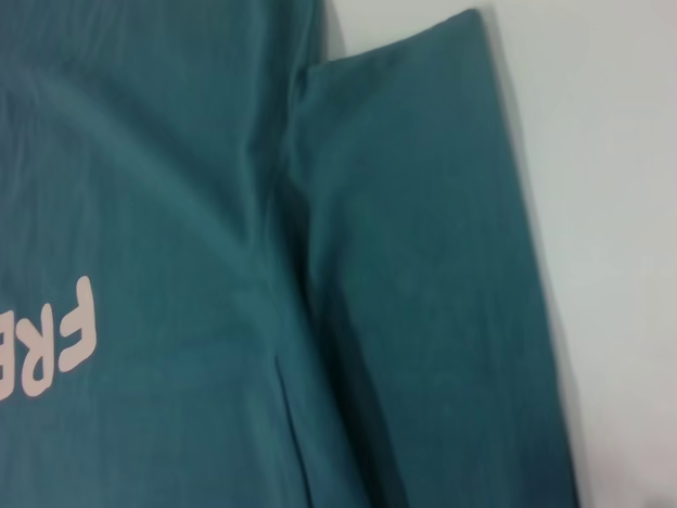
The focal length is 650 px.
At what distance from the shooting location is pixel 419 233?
247 mm

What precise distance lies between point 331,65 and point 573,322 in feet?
0.500

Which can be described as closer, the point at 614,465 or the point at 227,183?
the point at 614,465

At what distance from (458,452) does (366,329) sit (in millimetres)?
57

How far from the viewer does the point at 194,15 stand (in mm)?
358

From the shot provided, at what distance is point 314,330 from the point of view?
263 millimetres

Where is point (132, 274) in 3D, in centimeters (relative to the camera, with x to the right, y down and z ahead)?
(-10.6, 1.0, 34.1)

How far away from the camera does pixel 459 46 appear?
253 millimetres

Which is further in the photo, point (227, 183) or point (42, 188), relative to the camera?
point (42, 188)

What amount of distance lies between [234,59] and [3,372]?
23.1 centimetres

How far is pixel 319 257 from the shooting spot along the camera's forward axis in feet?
0.889

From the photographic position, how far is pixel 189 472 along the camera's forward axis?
288 mm

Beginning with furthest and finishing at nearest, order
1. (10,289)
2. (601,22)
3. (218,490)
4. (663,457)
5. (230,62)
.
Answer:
(10,289), (230,62), (218,490), (601,22), (663,457)

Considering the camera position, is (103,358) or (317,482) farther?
(103,358)

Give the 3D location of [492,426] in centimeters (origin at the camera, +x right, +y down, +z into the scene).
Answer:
(5.0, 5.6, 21.6)

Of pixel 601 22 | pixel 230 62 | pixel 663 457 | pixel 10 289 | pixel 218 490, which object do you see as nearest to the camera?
pixel 663 457

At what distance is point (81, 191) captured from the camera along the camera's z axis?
38.5 cm

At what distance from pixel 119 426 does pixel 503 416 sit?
19.5cm

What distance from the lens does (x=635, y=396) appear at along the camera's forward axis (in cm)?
19.3

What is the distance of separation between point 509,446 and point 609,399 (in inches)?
1.36

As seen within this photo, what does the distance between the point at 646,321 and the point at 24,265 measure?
35.1 centimetres

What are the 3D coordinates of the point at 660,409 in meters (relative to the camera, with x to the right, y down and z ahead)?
(0.092, 0.044, 0.189)

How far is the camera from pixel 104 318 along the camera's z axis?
34.7cm
